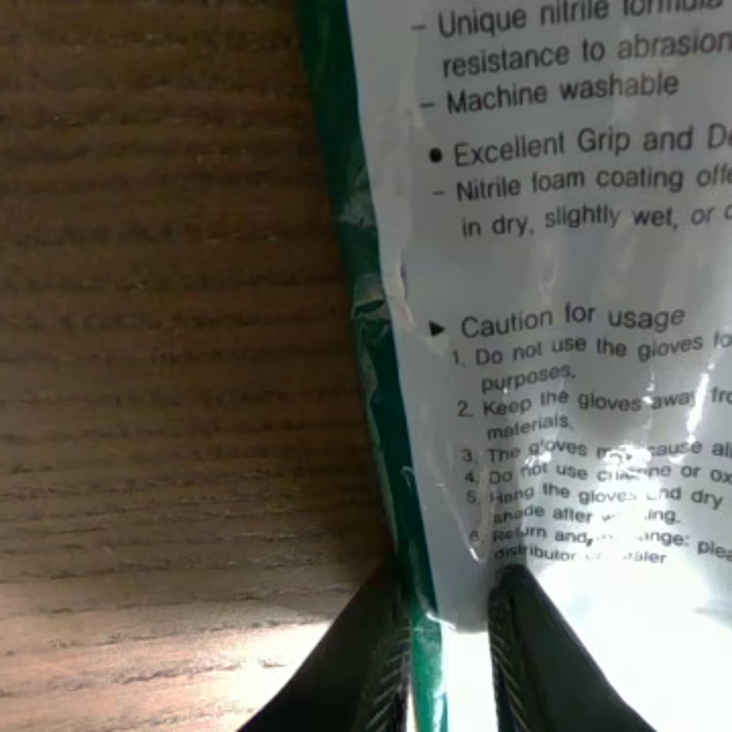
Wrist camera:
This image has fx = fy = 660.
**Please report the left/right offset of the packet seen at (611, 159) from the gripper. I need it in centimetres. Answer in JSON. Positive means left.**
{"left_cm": -2}

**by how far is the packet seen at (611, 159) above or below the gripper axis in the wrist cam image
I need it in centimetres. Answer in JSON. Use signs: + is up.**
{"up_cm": 6}

